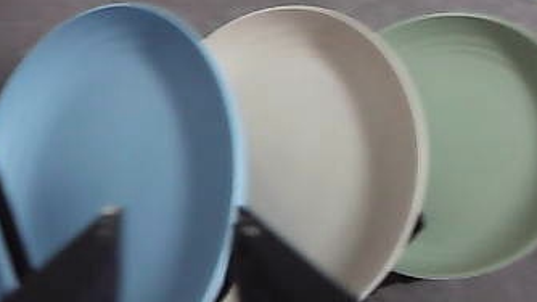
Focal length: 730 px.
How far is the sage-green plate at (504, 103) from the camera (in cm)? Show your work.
Physical size ≈ 18.5 cm
Edges: (482, 14), (497, 268)
Apparent size = sqrt((497 - 482)^2 + (268 - 14)^2) = 254 px
Distance = focal length * physical size / apparent size = 730 * 18.5 / 254 = 53.2 cm
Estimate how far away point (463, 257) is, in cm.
50.8
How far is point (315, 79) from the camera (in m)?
0.46
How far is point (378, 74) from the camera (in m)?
0.42
